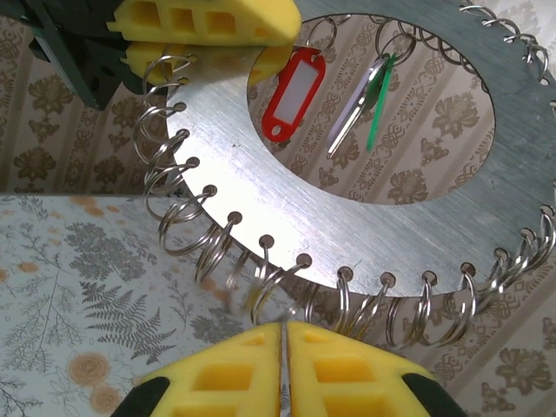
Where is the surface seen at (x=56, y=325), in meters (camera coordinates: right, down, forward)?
(-0.261, 0.137, 0.392)

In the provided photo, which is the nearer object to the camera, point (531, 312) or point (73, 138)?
point (531, 312)

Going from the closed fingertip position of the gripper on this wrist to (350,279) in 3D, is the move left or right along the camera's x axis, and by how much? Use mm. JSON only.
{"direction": "right", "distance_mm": 17}

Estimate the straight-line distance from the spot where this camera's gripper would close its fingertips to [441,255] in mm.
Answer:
49

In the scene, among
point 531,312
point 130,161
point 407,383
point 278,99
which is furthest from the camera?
point 130,161

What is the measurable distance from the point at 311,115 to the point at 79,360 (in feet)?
1.82

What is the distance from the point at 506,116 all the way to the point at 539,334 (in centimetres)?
50.9

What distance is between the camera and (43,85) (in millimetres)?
570

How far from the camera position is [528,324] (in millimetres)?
485

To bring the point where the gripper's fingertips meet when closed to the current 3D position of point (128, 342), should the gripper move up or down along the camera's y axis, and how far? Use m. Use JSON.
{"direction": "down", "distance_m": 0.130}

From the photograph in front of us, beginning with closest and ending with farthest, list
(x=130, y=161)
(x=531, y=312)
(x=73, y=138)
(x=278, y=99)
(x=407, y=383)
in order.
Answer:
(x=407, y=383), (x=278, y=99), (x=531, y=312), (x=73, y=138), (x=130, y=161)

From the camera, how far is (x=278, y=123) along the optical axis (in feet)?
0.53

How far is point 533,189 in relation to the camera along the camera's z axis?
104 mm

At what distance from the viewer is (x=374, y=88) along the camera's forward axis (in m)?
0.15

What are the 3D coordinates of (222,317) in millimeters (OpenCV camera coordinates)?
(-91, 172, 533)

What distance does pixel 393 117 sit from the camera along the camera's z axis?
23.37 inches

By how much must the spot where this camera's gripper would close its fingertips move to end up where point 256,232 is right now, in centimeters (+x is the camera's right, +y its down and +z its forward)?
(-0.8, -2.9, 0.1)

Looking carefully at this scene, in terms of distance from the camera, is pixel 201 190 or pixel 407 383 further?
pixel 201 190

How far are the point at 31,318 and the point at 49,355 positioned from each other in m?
0.06

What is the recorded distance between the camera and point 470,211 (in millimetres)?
99

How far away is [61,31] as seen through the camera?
117mm

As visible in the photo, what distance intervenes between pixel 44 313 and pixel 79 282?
6.6 cm

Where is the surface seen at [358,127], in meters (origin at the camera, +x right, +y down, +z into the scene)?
(0.145, -0.151, 0.630)

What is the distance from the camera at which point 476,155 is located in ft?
1.71

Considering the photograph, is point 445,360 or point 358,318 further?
point 445,360

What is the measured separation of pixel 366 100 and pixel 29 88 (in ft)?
2.06

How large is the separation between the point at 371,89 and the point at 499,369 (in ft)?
1.78
